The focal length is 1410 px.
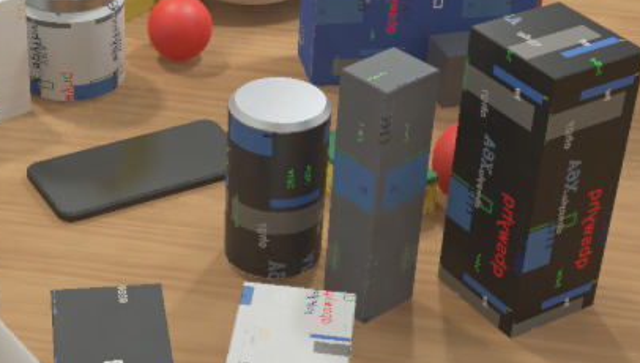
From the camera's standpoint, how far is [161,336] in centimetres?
77.5

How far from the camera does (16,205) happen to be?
0.994 meters

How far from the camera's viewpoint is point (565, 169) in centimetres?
84.9

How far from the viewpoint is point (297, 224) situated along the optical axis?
3.003ft
